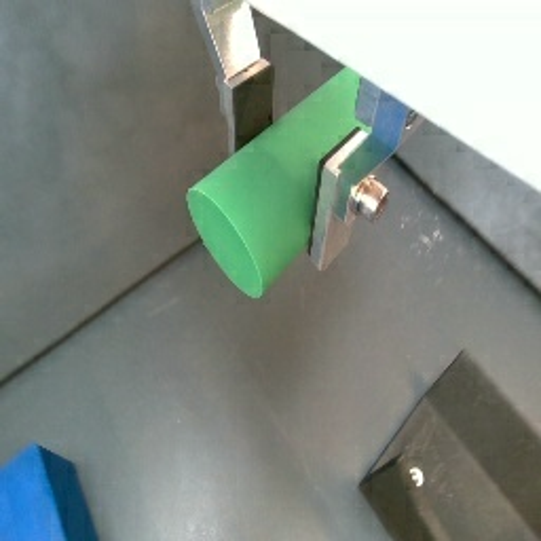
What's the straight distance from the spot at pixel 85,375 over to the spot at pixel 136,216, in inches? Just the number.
4.2

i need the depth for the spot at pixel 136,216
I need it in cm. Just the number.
28.7

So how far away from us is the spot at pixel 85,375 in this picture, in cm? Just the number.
26.4

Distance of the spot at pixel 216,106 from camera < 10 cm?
No.

